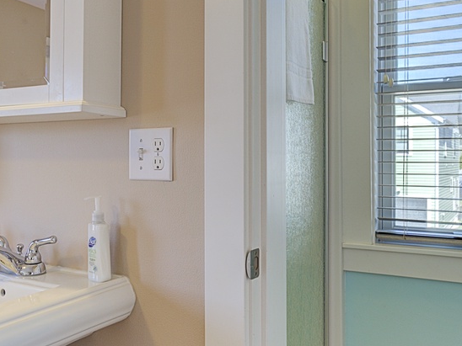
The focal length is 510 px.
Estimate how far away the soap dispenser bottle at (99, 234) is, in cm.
115.1
